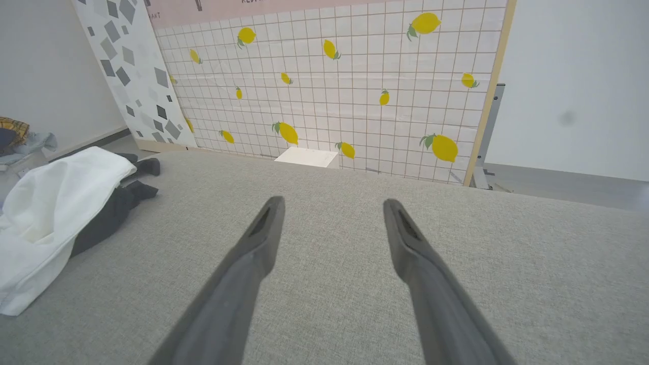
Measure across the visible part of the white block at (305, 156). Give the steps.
Real span ≈ 23.5 cm
Edge pixels: (281, 153), (338, 160)
Span in the image = √((338 - 281)² + (160 - 153)²) = 57 px
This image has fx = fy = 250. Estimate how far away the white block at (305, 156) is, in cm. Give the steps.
Depth = focal length · real span / span in the image = 250 · 23.5 / 57 = 103.1 cm
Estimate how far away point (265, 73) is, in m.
0.93
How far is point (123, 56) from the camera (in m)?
1.16
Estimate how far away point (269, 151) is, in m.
1.13
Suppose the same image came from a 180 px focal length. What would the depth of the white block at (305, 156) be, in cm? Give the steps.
Depth = focal length · real span / span in the image = 180 · 23.5 / 57 = 74.2 cm
